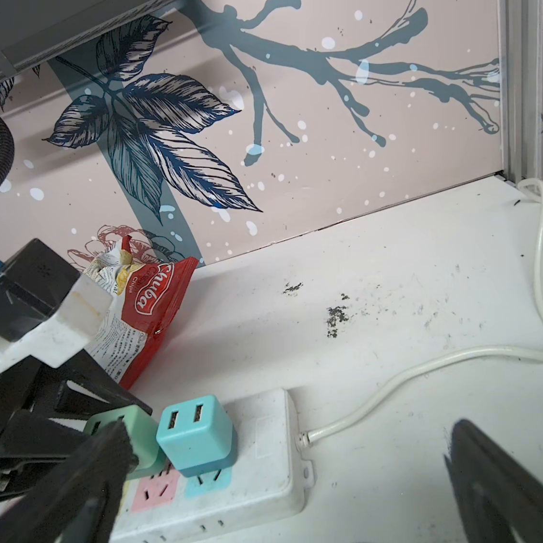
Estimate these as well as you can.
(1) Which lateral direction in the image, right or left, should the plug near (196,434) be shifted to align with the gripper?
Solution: right
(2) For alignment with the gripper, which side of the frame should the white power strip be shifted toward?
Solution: right
